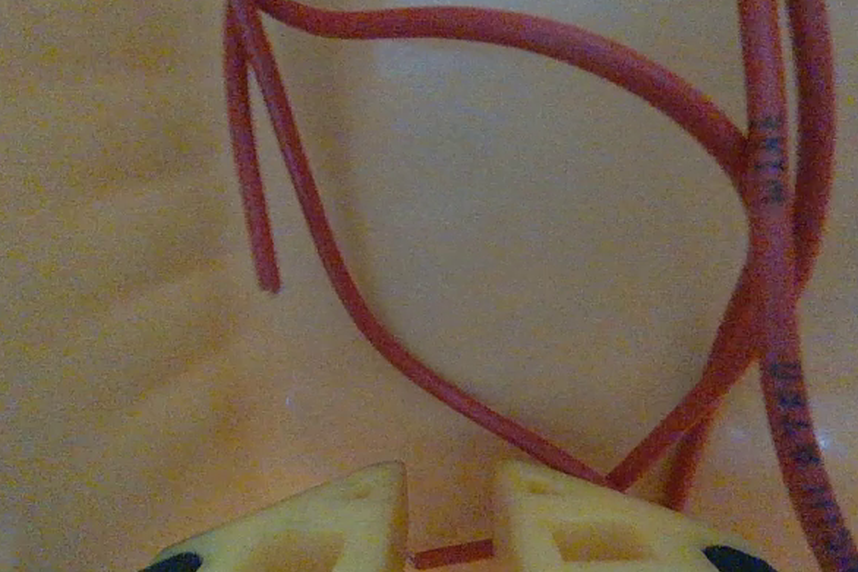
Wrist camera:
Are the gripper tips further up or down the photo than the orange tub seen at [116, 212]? Down.
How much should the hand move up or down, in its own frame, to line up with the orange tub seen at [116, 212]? Up by 43 millimetres.
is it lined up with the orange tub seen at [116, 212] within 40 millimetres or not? no
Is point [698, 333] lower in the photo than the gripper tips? No.
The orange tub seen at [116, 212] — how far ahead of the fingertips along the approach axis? Approximately 12 millimetres.
